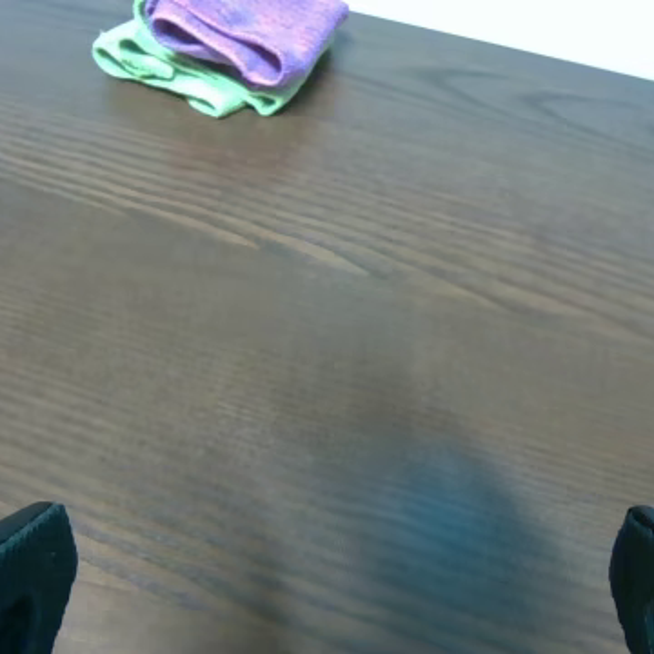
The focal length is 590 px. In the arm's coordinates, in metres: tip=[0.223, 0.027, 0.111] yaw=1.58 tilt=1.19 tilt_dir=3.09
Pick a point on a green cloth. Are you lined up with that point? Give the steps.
Green cloth: pixel (129, 55)
Going straight down, the gripper lands: below the picture
Gap right in the picture ≈ -0.129 m
Gap up in the picture ≈ 0.361 m
Picture right, in the arm's axes = (cos(yaw), sin(yaw)) = (cos(1.58), sin(1.58)) = (-0.009, 1.000)
Picture up, in the arm's axes = (-sin(yaw), cos(yaw)) = (-1.000, -0.009)
Move = gap right × picture right + gap up × picture up = -0.129 × (-0.009, 1.000) + 0.361 × (-1.000, -0.009) = (-0.360, -0.132) m
Target = tip + move = (0.223, 0.027) + (-0.360, -0.132) = (-0.137, -0.105) m
Distance to move = √((-0.360)² + (-0.132)²) = 0.383 m
Lined up (within 0.02 m)? 0.383 ≥ 0.02, so no
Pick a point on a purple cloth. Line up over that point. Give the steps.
Purple cloth: pixel (264, 37)
Going straight down, the gripper lands: below the picture
Gap right in the picture ≈ -0.039 m
Gap up in the picture ≈ 0.347 m
Picture right, in the arm's axes = (cos(yaw), sin(yaw)) = (cos(1.58), sin(1.58)) = (-0.009, 1.000)
Picture up, in the arm's axes = (-sin(yaw), cos(yaw)) = (-1.000, -0.009)
Move = gap right × picture right + gap up × picture up = -0.039 × (-0.009, 1.000) + 0.347 × (-1.000, -0.009) = (-0.347, -0.042) m
Target = tip + move = (0.223, 0.027) + (-0.347, -0.042) = (-0.124, -0.015) m
Distance to move = √((-0.347)² + (-0.042)²) = 0.350 m
Lined up to begin with (within 0.02 m)? 0.350 ≥ 0.02, so no
